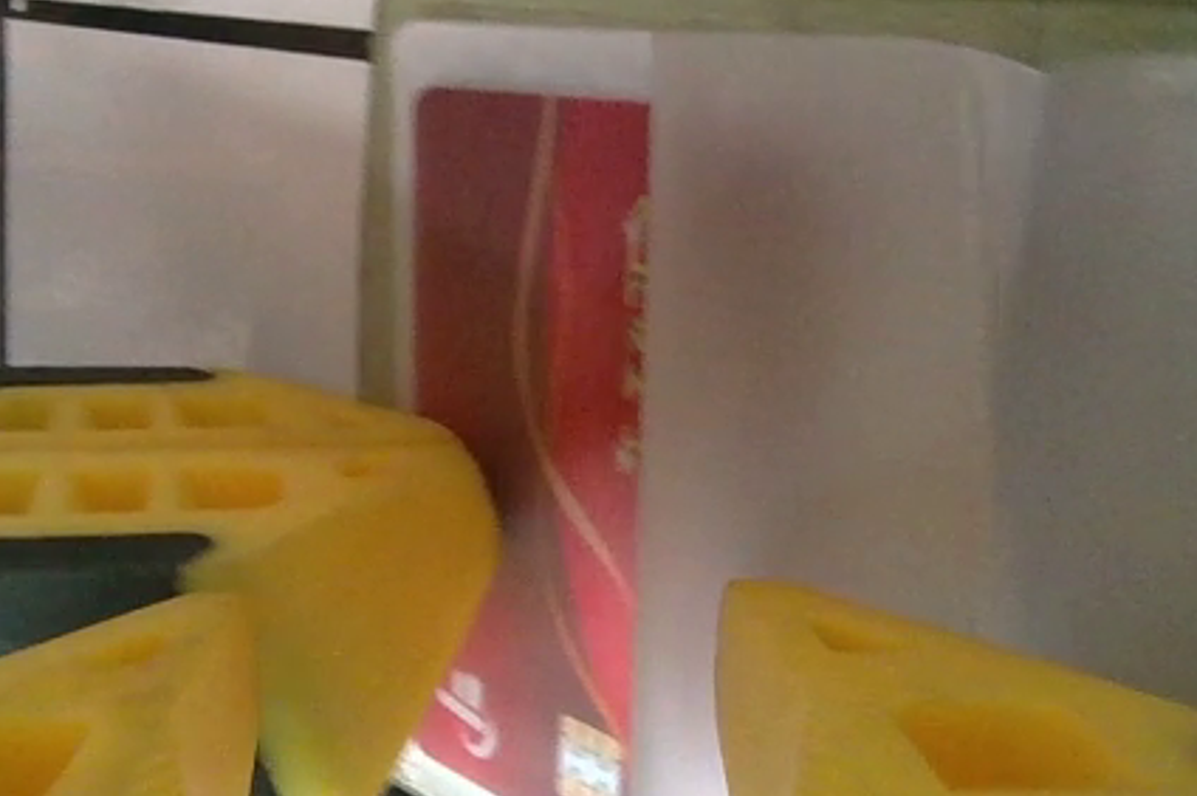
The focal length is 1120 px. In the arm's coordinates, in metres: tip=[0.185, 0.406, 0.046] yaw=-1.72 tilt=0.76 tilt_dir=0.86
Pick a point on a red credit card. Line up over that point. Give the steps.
Red credit card: pixel (529, 182)
Spot straight below the gripper: (661, 545)
Offset right in the picture: about -0.017 m
Offset up in the picture: about 0.038 m
Picture right, in the arm's axes = (cos(yaw), sin(yaw)) = (cos(-1.72), sin(-1.72)) = (-0.149, -0.989)
Picture up, in the arm's axes = (-sin(yaw), cos(yaw)) = (0.989, -0.149)
Move = offset right * picture right + offset up * picture up = -0.017 * (-0.149, -0.989) + 0.038 * (0.989, -0.149) = (0.040, 0.011) m
Goal = tip + move = (0.185, 0.406) + (0.040, 0.011) = (0.225, 0.417) m
Length of the move = sqrt(0.040^2 + 0.011^2) = 0.041 m
Already lined up (within 0.02 m)? 0.041 >= 0.02, so no
